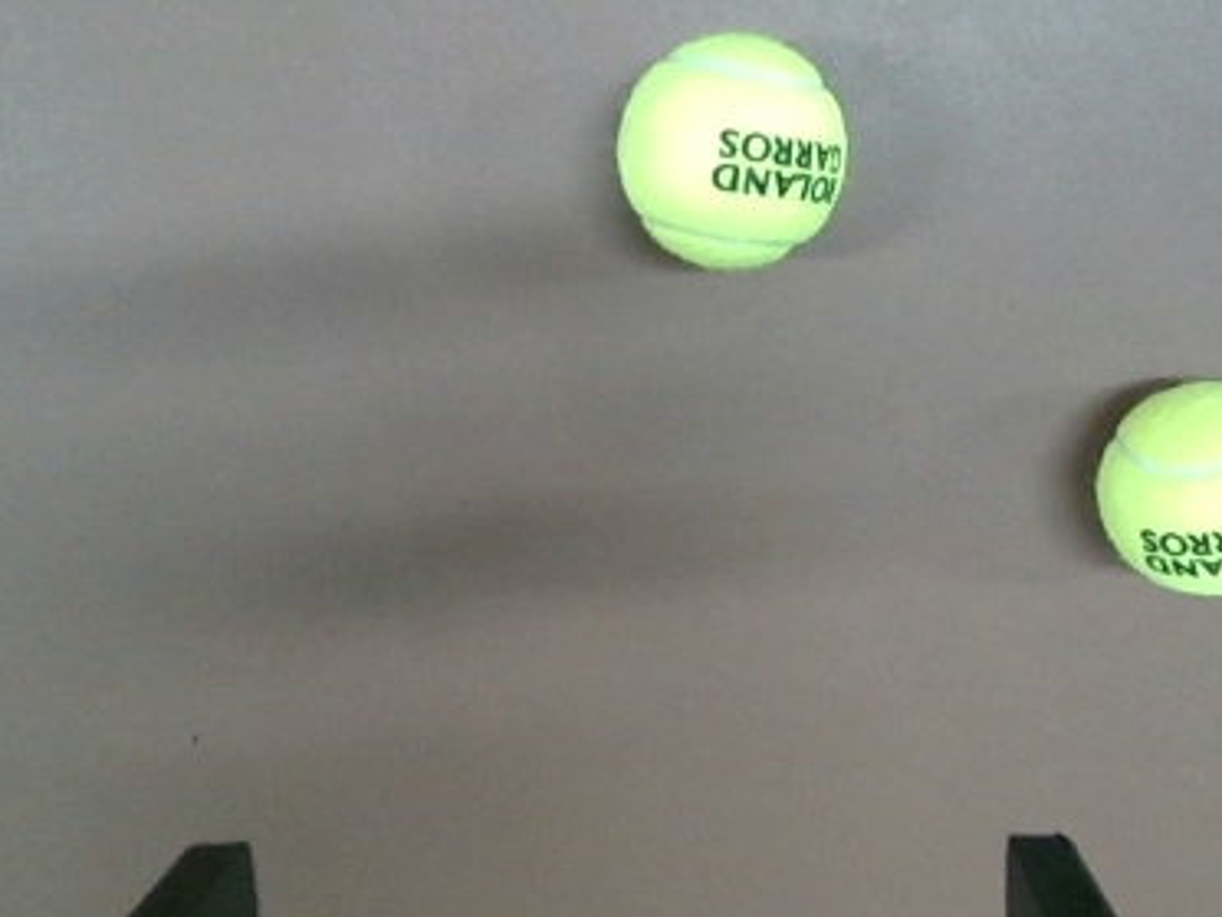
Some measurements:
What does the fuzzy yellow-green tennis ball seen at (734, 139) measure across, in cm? Close to 6.5 centimeters.
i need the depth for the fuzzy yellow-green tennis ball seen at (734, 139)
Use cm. That's 34.6 centimeters.
